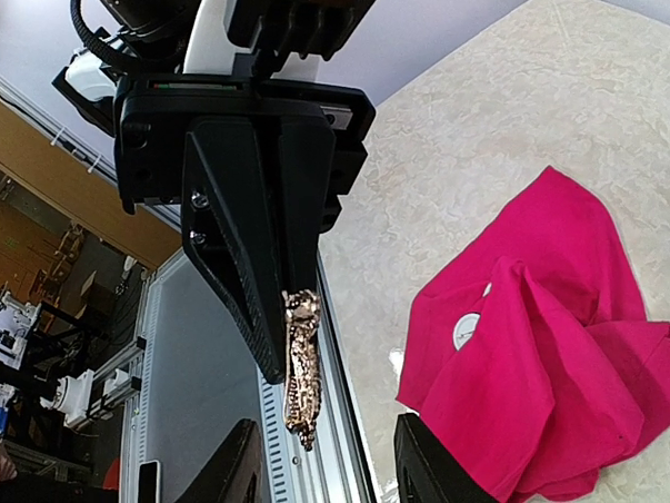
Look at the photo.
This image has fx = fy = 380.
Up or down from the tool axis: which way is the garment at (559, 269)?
Down.
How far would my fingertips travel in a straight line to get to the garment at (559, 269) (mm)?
345 millimetres.
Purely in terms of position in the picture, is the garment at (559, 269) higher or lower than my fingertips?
Higher.
